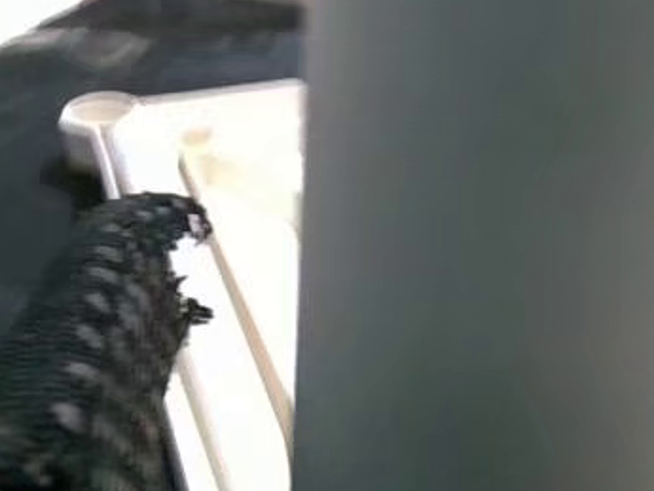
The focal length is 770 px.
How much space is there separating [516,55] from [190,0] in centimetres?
91.4

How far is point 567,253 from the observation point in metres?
0.054

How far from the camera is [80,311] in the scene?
0.232 ft

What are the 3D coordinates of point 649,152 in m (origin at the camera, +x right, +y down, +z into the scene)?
(0.021, -0.006, 0.050)

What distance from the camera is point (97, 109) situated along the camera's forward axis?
1.796 feet

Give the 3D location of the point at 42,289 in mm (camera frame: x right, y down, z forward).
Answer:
(-29, 4, 77)

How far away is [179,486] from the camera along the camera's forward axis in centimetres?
29.5

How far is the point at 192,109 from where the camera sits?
1.849 feet

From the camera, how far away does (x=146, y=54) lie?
0.749 metres

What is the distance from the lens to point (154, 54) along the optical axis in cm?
75.0

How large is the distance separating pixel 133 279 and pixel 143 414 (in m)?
0.014

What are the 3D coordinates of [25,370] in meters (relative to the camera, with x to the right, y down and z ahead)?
(-0.025, 0.010, 0.064)

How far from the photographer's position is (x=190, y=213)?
97 millimetres

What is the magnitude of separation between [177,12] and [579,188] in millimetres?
874

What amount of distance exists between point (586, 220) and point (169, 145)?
48.8 cm

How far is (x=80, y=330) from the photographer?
69 millimetres
